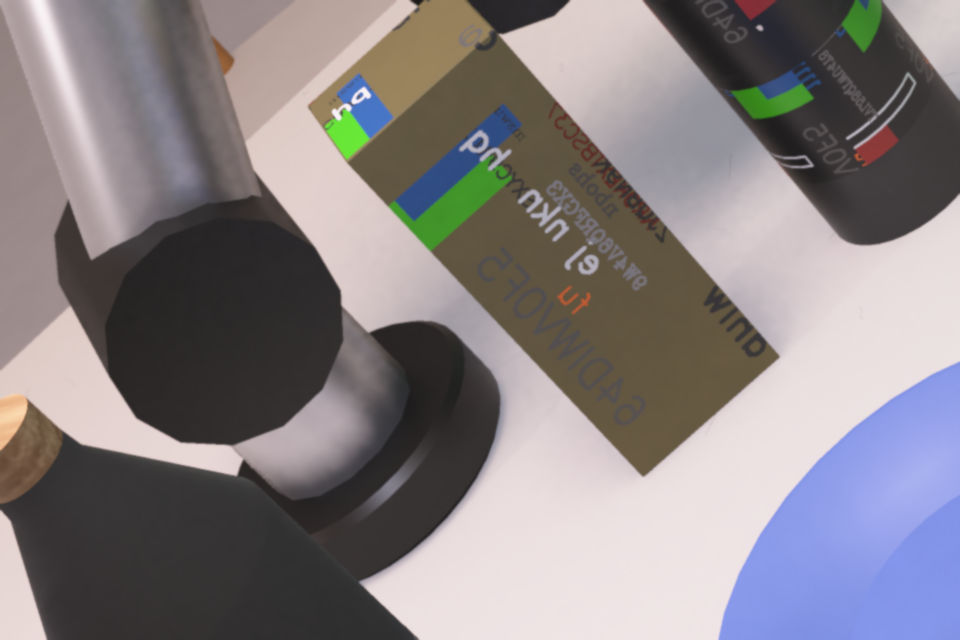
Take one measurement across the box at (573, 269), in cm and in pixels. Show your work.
Actual size ≈ 21.0 cm
Opposite edges: (375, 45), (706, 420)
Size in pixels = √((706 - 375)² + (420 - 45)²) = 500 px
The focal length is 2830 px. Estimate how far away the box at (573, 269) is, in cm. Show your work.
Depth = focal length × actual size / size in pixels = 2830 × 21.0 / 500 = 118.9 cm
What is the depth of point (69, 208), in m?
1.277
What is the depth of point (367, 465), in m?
1.268
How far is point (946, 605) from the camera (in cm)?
101.1
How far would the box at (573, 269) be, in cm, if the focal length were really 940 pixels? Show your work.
Depth = focal length × actual size / size in pixels = 940 × 21.0 / 500 = 39.5 cm
